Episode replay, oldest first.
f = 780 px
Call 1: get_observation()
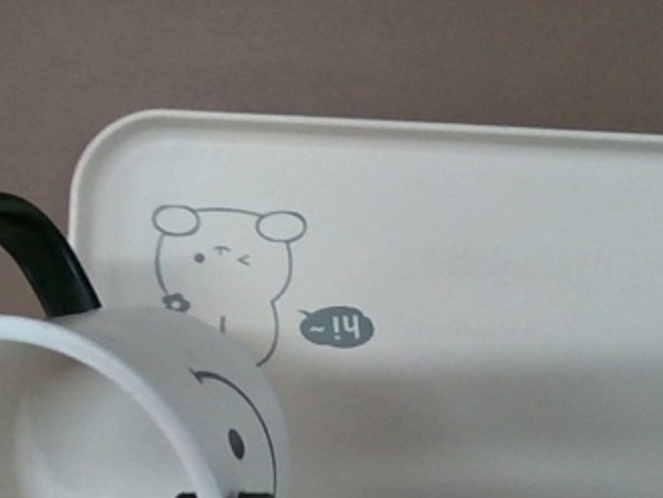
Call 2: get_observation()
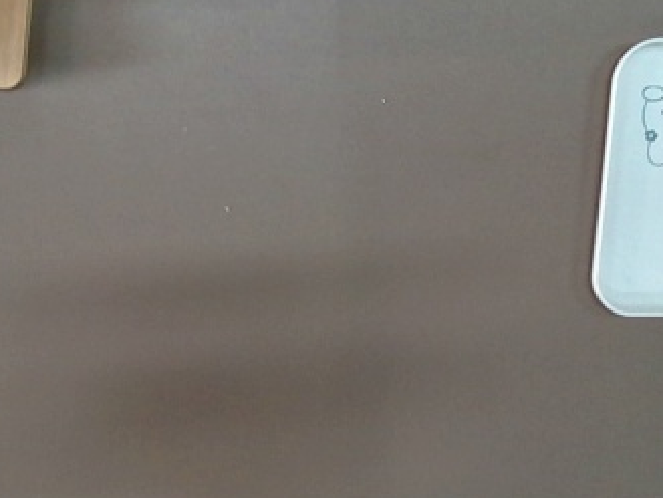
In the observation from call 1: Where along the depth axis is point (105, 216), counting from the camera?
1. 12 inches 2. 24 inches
1. 12 inches
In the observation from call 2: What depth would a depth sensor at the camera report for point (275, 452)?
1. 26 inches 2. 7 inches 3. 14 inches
1. 26 inches
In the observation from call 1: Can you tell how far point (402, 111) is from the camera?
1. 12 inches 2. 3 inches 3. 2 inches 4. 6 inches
1. 12 inches
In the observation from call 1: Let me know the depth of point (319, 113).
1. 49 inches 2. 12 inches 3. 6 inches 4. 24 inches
2. 12 inches
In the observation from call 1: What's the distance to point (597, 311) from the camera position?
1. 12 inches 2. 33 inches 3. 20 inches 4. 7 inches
1. 12 inches
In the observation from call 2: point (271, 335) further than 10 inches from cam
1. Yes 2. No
1. Yes
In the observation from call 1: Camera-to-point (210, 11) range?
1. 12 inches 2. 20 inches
1. 12 inches
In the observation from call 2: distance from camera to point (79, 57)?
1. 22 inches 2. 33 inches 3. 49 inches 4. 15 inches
1. 22 inches
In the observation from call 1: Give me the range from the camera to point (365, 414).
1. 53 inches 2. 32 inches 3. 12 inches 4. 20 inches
3. 12 inches
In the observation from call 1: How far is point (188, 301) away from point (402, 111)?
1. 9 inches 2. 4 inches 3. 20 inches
2. 4 inches
